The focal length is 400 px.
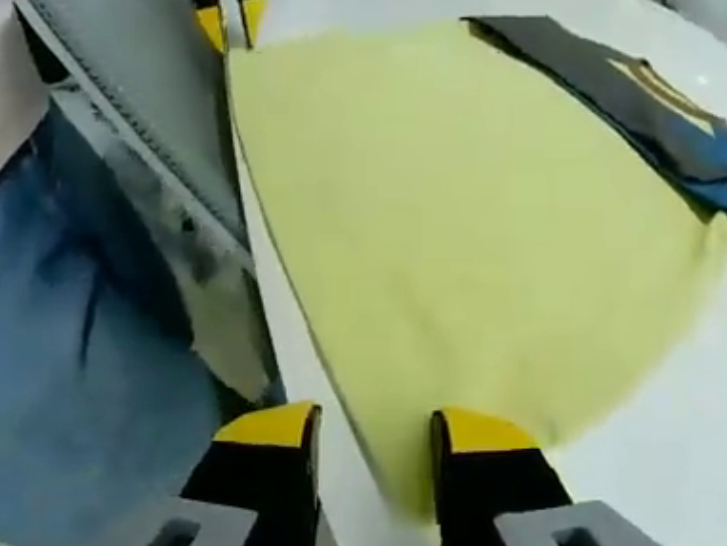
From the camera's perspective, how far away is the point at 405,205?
0.621 feet

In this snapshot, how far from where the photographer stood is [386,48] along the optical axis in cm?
31.1

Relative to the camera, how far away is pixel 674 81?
329 millimetres

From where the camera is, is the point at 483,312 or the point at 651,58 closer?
the point at 483,312

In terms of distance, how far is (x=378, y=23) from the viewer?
0.359 meters

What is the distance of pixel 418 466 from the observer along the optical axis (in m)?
0.118

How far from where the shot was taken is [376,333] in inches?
5.81

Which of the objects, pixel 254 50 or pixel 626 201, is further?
pixel 254 50

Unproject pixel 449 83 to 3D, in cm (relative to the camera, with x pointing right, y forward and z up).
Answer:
(6.4, 27.1, 14.0)

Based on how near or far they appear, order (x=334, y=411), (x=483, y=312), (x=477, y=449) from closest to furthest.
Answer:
(x=477, y=449) < (x=334, y=411) < (x=483, y=312)

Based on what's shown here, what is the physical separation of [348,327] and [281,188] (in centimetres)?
8.7

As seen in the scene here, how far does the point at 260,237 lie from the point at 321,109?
4.41 inches

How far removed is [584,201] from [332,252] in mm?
137

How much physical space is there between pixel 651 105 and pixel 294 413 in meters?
0.364

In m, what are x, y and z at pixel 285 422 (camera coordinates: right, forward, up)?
(-0.021, 0.101, -0.040)

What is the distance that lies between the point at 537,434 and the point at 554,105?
23.8 centimetres

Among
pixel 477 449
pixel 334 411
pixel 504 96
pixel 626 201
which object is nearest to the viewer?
pixel 477 449

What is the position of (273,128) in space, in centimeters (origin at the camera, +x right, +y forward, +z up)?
(-5.6, 23.3, 8.8)

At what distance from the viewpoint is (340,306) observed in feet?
0.507

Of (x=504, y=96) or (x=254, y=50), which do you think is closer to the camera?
(x=504, y=96)

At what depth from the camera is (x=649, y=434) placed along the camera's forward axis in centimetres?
11.6

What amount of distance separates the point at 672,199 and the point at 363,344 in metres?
0.210

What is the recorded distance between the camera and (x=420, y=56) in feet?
0.988
